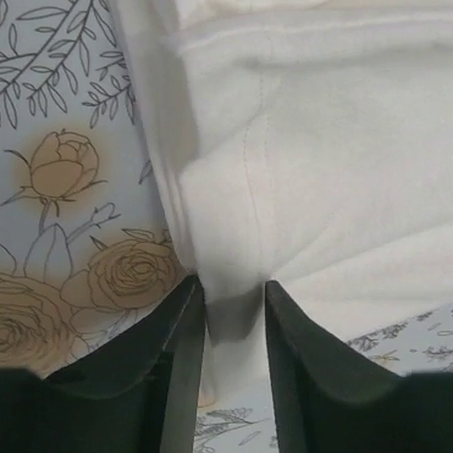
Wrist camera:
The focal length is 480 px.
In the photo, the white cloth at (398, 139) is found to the right of the gripper.
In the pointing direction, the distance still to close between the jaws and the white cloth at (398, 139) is 0.03 metres.
